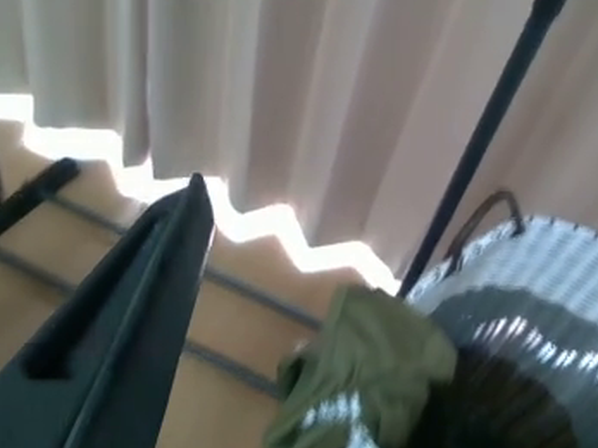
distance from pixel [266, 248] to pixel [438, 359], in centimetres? It comes to 62.9 centimetres.
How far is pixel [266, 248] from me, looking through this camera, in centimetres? 109.1 centimetres from the camera.
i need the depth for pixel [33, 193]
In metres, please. Approximately 1.100 metres.
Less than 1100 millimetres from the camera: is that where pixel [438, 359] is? yes
